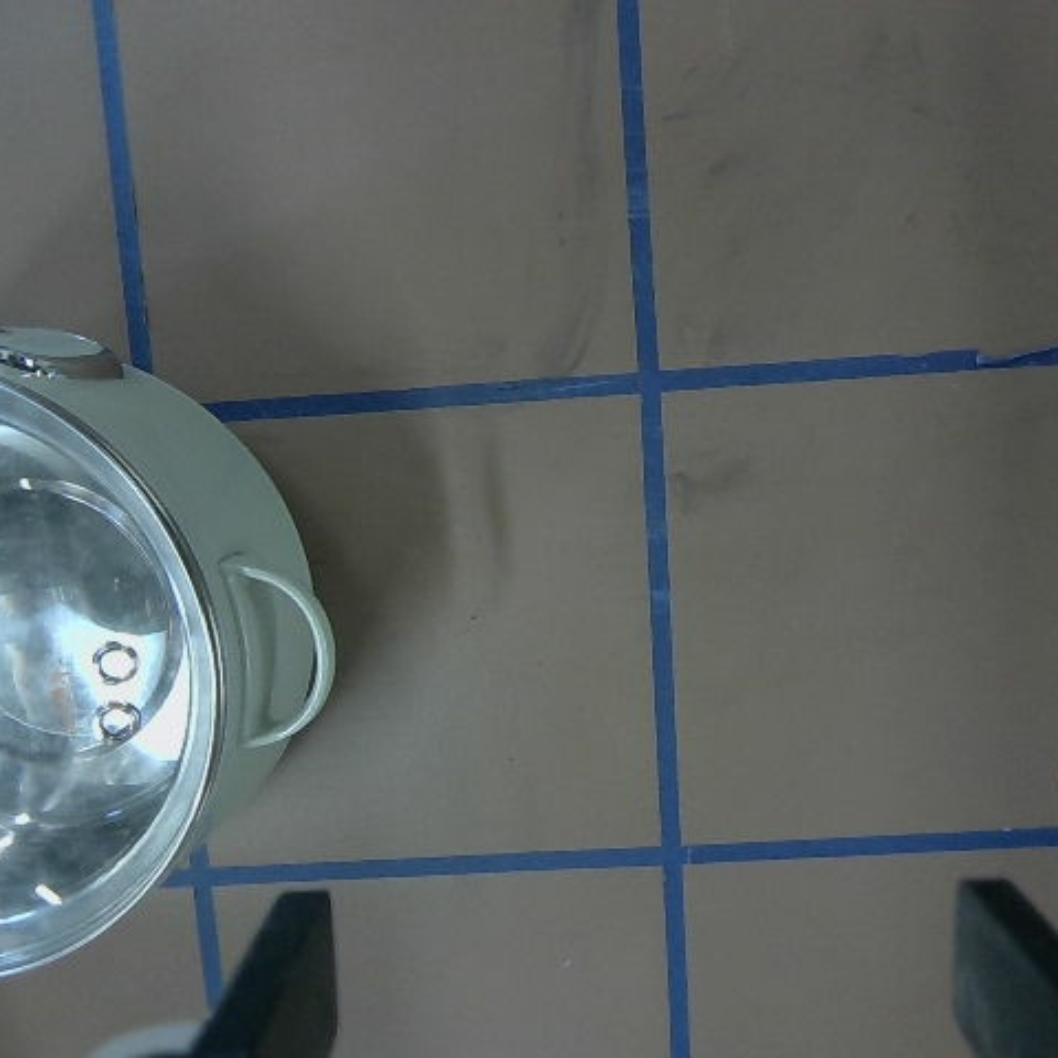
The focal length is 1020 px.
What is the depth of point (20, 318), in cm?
49.1
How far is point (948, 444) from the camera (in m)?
0.48
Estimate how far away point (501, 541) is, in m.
0.50
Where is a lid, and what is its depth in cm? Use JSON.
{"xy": [34, 640], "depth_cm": 43.7}
